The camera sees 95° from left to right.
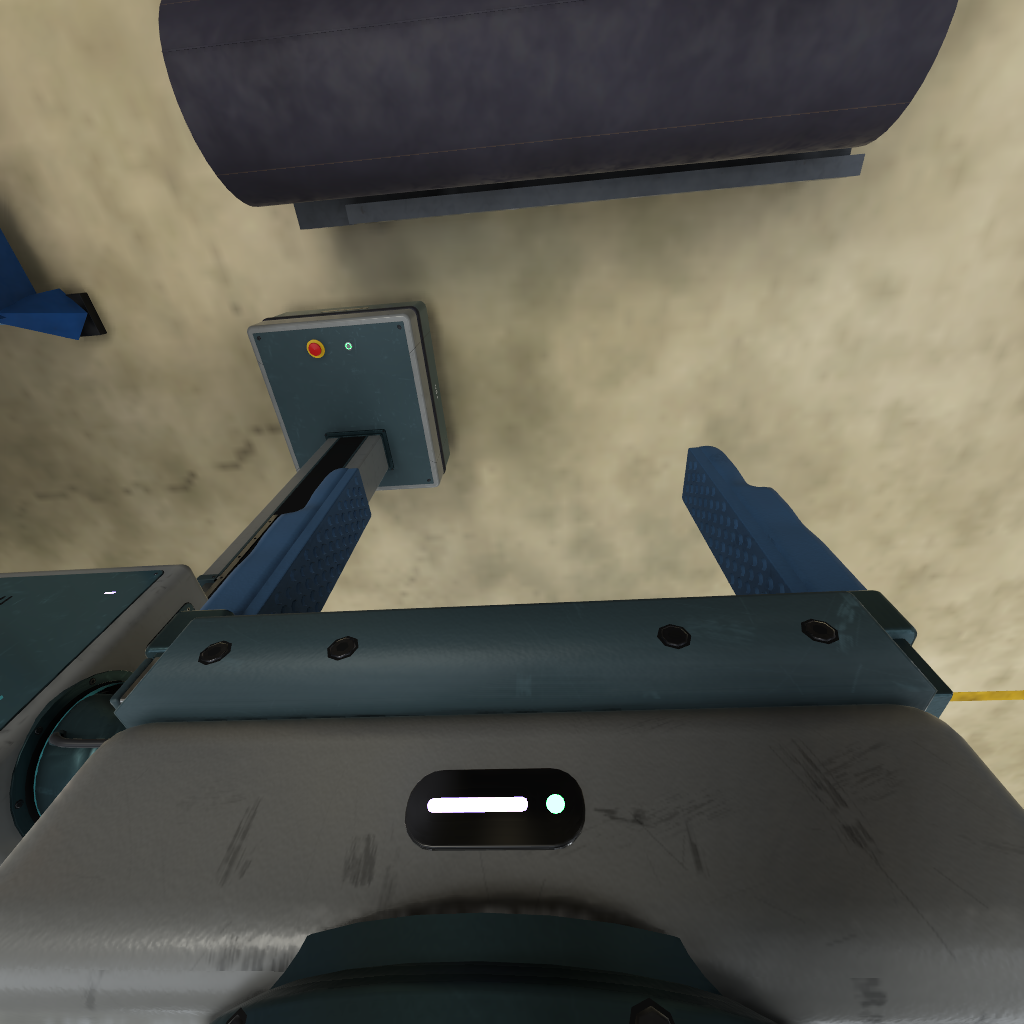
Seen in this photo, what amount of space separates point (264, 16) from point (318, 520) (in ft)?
3.659

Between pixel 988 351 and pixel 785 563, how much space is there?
2.026 meters

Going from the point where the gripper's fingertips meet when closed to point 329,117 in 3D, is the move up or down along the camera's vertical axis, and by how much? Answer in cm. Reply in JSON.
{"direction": "up", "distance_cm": 69.9}

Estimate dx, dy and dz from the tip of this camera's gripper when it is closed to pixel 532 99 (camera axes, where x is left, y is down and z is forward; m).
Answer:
(-0.033, -0.714, 0.659)

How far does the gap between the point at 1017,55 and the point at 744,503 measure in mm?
1845

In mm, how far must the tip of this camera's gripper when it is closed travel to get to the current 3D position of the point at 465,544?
1750

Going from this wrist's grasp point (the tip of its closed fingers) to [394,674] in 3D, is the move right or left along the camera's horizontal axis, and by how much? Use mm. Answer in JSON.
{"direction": "left", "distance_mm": 20}

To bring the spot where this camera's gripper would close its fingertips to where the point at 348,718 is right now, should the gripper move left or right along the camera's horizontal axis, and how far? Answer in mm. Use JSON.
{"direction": "left", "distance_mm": 25}

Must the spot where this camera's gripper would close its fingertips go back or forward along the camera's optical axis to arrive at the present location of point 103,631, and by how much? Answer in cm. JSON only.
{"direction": "forward", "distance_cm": 26.6}

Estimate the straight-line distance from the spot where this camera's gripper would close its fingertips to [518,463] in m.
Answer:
1.546

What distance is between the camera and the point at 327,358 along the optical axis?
1265 millimetres

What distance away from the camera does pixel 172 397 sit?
1605 millimetres

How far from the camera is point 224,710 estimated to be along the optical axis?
65 millimetres

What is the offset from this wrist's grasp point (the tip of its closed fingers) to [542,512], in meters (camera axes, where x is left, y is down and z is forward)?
(-0.114, 0.012, 1.644)

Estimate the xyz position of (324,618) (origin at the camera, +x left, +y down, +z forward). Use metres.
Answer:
(0.032, 0.018, 0.079)

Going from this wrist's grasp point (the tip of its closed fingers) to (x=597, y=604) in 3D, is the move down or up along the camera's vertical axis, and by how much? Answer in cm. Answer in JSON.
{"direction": "down", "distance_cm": 2.5}

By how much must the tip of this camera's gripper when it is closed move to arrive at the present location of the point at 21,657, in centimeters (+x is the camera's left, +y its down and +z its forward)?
(43.0, 13.7, 24.4)

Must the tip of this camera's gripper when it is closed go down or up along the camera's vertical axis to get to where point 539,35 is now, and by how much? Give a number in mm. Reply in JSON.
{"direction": "up", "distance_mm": 774}

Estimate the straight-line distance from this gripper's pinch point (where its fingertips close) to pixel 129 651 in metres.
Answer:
0.473

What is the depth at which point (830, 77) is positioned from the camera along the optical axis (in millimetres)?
802
